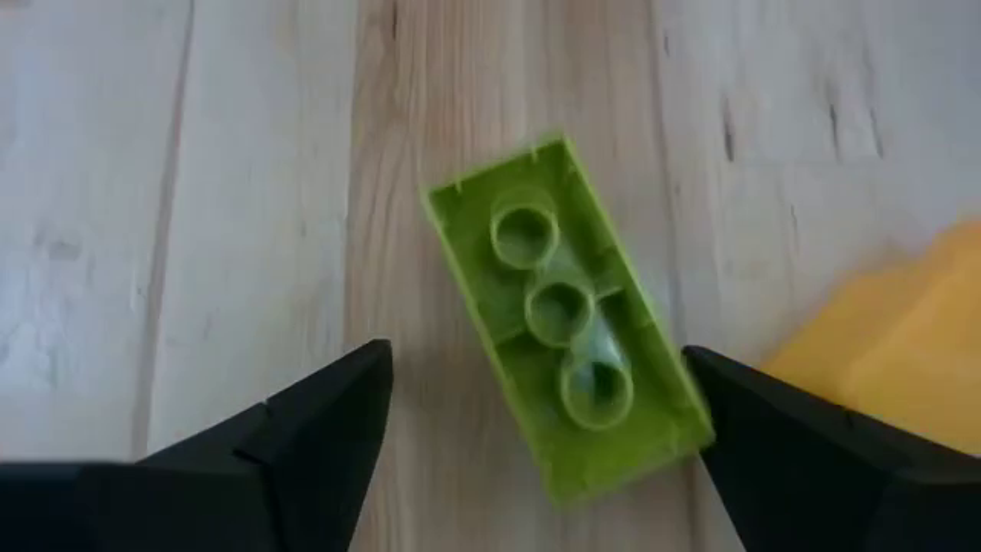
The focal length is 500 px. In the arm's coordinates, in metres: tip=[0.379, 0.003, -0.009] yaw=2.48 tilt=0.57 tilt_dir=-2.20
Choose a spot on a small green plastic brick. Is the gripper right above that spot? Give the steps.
Small green plastic brick: at (604, 399)
Going straight down, the gripper lands at: (541, 364)
Offset right in the image ≈ 0.011 m
Offset up in the image ≈ -0.007 m
Image right, in the arm's axes = (cos(yaw), sin(yaw)) = (cos(2.48), sin(2.48)) = (-0.789, 0.614)
Image up, in the arm's axes = (-sin(yaw), cos(yaw)) = (-0.614, -0.789)
Move = offset right · image right + offset up · image up = 0.011 · (-0.789, 0.614) + (-0.007) · (-0.614, -0.789) = (-0.004, 0.012) m
Target = tip + move = (0.379, 0.003) + (-0.004, 0.012) = (0.375, 0.015) m
Distance to move = √((-0.004)² + 0.012²) = 0.013 m
Lined up (within 0.02 m)? 0.013 < 0.02, so yes
